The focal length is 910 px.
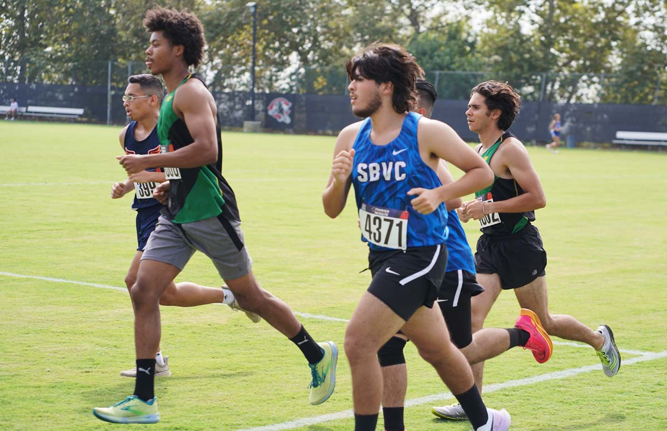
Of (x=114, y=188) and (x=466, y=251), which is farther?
(x=114, y=188)

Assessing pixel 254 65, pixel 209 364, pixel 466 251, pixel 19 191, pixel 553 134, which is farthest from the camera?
pixel 254 65

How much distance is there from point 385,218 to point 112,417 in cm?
189

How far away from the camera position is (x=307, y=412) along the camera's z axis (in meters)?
5.46

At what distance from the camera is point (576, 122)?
4891 centimetres

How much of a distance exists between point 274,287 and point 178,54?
4.16m

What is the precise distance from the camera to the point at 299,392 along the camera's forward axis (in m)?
5.87

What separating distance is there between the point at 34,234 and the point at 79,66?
51.3 m

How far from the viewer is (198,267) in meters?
10.4

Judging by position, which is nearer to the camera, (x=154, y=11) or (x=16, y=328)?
(x=154, y=11)

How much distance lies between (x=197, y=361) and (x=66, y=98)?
177 ft

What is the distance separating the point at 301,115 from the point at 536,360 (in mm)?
48954

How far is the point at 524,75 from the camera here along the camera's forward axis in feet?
173

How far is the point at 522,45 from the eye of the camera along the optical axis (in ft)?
186

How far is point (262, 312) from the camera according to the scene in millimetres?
5723

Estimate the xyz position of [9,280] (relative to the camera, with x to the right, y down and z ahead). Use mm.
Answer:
(-3215, 649, 9039)

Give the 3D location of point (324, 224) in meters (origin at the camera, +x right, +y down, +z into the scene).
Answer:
(-0.14, 0.14, 14.74)

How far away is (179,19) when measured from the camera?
5.60 m

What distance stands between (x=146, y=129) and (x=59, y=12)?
63922 mm

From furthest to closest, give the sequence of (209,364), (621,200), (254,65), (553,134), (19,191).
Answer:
(254,65), (553,134), (621,200), (19,191), (209,364)

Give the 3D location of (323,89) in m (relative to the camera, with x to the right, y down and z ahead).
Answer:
(-0.62, -7.66, 55.12)

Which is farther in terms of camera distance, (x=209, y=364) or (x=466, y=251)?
(x=209, y=364)

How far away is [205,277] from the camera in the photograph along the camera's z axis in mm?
9695
